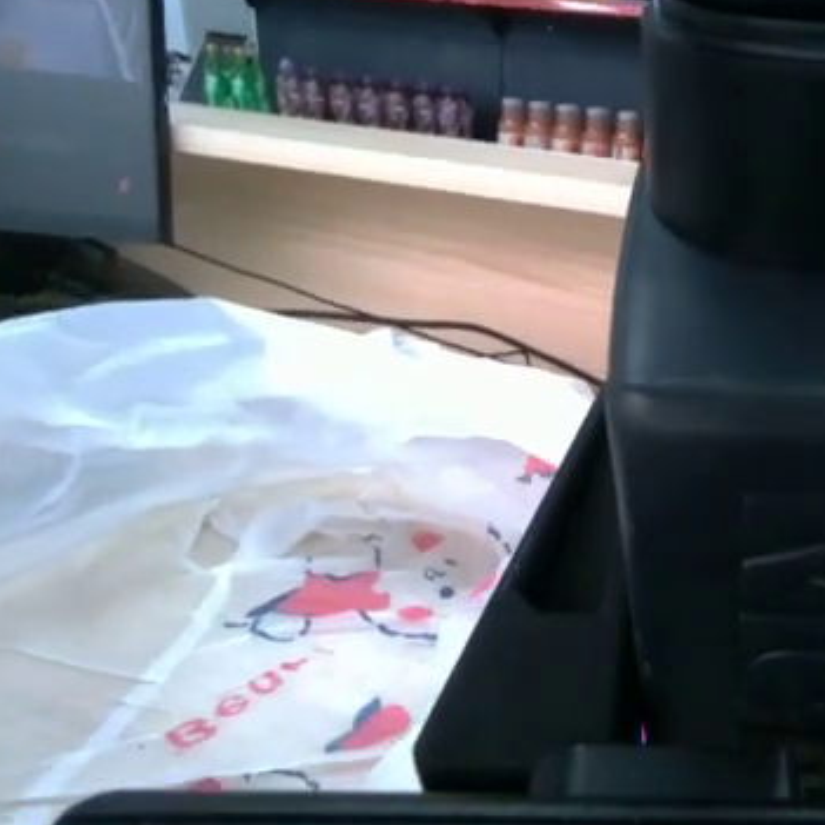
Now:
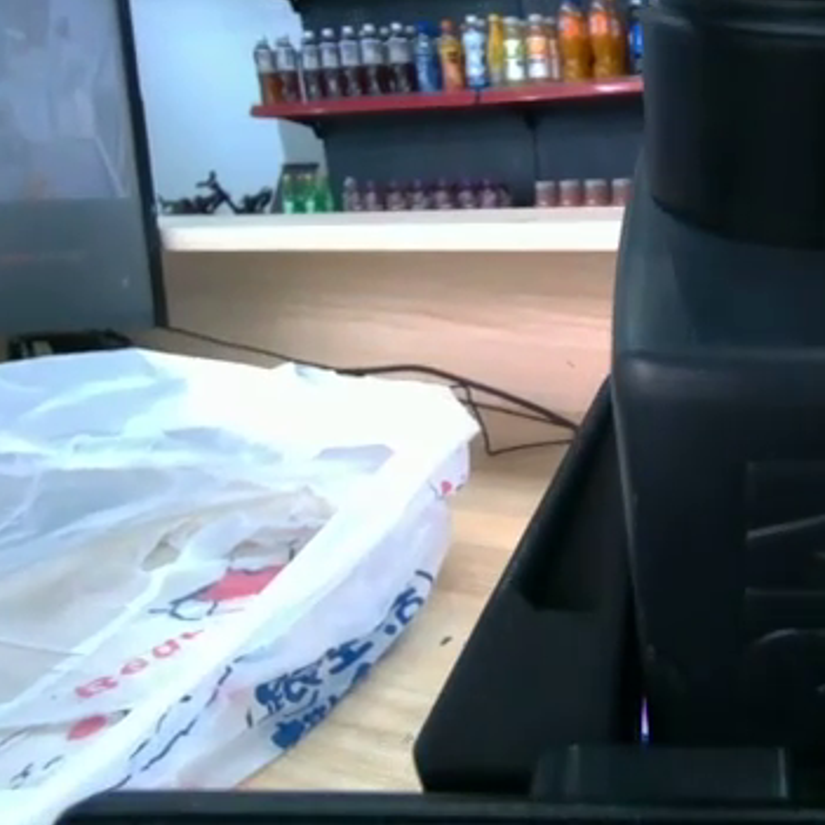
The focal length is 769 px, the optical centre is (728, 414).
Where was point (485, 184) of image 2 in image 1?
[444, 91]
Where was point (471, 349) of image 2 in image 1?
[522, 307]
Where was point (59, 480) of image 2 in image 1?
[110, 456]
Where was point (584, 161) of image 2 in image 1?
[556, 80]
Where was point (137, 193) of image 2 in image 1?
[149, 78]
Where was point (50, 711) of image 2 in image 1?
[141, 768]
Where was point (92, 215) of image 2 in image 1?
[88, 98]
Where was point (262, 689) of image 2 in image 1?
hidden
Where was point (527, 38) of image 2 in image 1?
out of view
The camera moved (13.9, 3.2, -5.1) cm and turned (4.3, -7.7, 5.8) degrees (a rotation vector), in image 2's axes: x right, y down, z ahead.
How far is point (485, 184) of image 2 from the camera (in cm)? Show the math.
Match in image 1: (444, 91)
Lens distortion: small
Corrected for the turn = (444, 91) rotated by (-4.3, 7.7, -5.8) degrees = (536, 191)
Disparity in x = 536 - 485 = 51 px
Pixels from centre = 536 - 728 = -192 px
Depth = (focal length · move right - pixels from centre · move ahead) / disparity = (769 · 13.9 - (-192) · (-5.1)) / 51 = (10689.1 - 979.2) / 51 = 9709.9 / 51 = 190.4 cm
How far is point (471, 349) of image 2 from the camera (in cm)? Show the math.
Match in image 1: (522, 307)
Lens distortion: small
Corrected for the turn = (522, 307) rotated by (-4.3, 7.7, -5.8) degrees = (624, 383)
Disparity in x = 624 - 471 = 153 px
Pixels from centre = 624 - 728 = -104 px
Depth = (focal length · move right - pixels from centre · move ahead) / disparity = (769 · 13.9 - (-104) · (-5.1)) / 153 = (10689.1 - 530.4) / 153 = 10158.7 / 153 = 66.4 cm
